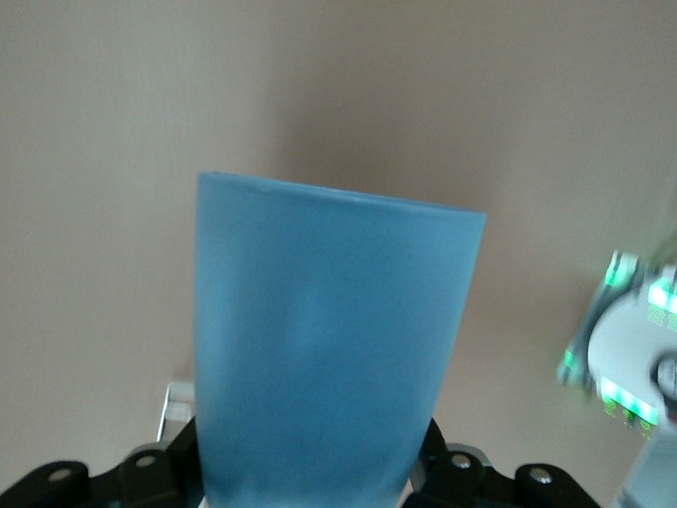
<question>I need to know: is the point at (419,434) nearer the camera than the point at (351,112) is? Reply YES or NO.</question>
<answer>YES</answer>
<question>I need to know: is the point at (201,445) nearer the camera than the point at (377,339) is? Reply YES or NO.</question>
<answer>NO</answer>
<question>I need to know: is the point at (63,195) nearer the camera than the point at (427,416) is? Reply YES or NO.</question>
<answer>NO</answer>
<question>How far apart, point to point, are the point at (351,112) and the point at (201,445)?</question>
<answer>roughly 35.1 centimetres</answer>
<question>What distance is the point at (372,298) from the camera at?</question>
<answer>roughly 8.6 centimetres</answer>
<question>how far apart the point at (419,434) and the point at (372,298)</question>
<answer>roughly 5.1 centimetres</answer>
